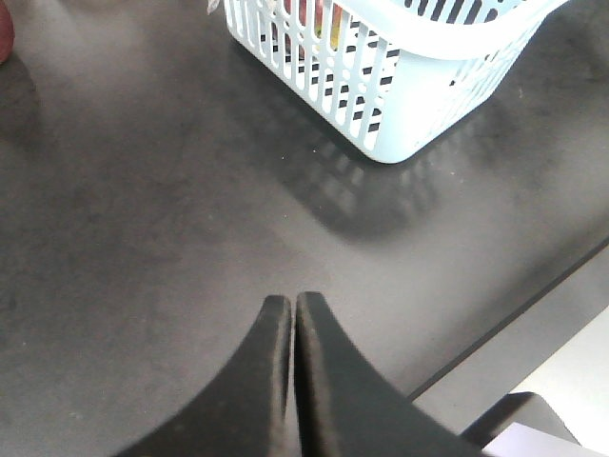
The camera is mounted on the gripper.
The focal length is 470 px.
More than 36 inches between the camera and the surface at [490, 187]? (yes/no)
No
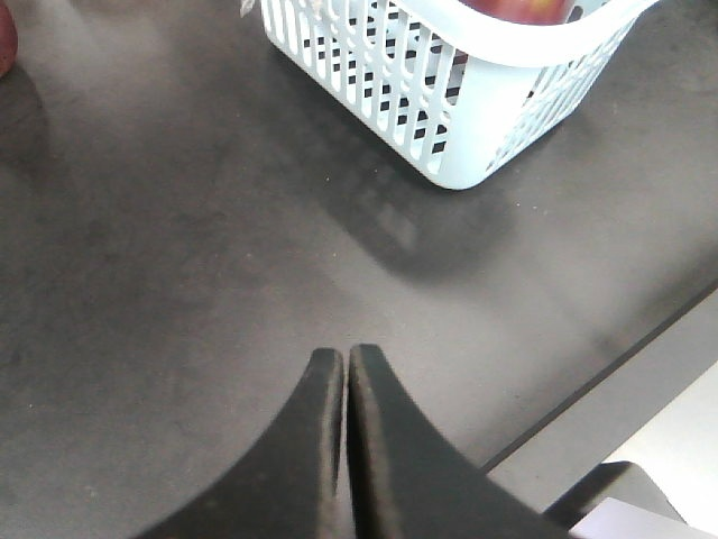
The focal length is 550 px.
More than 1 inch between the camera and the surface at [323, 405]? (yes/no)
Yes
